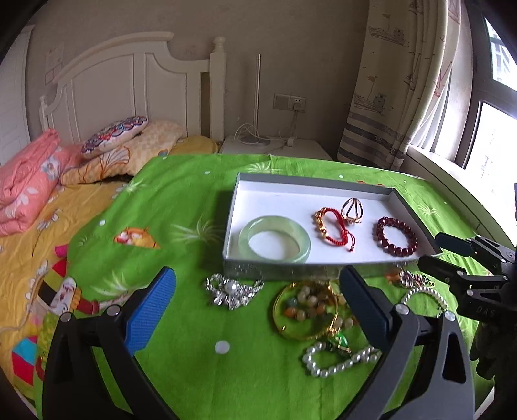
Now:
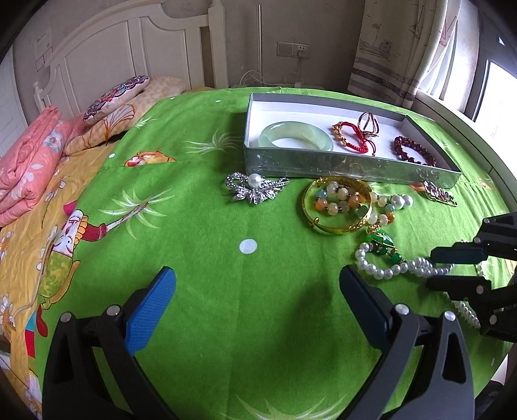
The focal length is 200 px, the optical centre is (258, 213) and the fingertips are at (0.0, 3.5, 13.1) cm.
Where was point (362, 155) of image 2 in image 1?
[339, 255]
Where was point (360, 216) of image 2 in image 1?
[326, 322]
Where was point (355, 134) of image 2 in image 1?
[337, 221]
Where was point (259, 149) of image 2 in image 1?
[236, 261]
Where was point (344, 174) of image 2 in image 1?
[318, 277]
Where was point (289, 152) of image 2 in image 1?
[265, 264]
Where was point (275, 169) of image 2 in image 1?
[252, 273]
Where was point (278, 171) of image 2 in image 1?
[254, 274]
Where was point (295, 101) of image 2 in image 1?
[282, 182]
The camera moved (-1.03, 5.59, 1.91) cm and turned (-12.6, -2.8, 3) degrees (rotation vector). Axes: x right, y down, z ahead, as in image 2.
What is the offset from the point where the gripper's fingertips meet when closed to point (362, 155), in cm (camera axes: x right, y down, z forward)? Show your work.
In image 1: (339, 255)
Lens distortion: too large to triangulate
Estimated depth ≈ 15.5 cm
Right of the camera ≈ 9.3 cm
Down from the camera ≈ -5.1 cm
From the fingertips = (right, down, depth) - fingertips = (9.3, -5.1, 15.5) - (0.0, 3.5, 13.1) = (9.3, -8.6, 2.4) cm
Would the fingertips close on that exact spot? no
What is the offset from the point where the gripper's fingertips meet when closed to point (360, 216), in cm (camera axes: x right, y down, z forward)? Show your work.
In image 1: (326, 322)
Lens distortion: too large to triangulate
Estimated depth ≈ 14.7 cm
Right of the camera ≈ 8.3 cm
Down from the camera ≈ 0.2 cm
From the fingertips = (right, down, depth) - fingertips = (8.3, 0.2, 14.7) - (0.0, 3.5, 13.1) = (8.3, -3.3, 1.6) cm
Would the fingertips close on that exact spot? no
